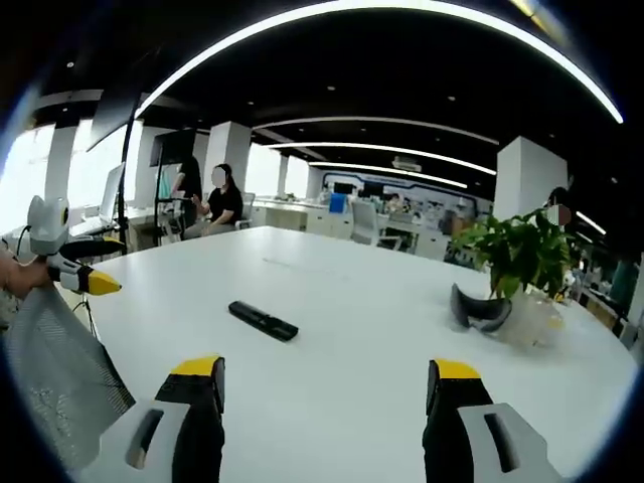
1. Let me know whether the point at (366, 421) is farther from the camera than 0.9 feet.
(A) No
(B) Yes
A
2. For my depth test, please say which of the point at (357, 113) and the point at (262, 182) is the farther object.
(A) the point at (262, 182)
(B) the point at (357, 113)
A
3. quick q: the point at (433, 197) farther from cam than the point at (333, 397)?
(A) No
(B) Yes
B
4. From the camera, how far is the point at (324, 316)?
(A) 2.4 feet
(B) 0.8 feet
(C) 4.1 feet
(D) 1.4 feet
D
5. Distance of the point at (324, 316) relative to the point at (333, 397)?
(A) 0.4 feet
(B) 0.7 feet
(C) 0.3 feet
B
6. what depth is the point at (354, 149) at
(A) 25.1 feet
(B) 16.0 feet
B
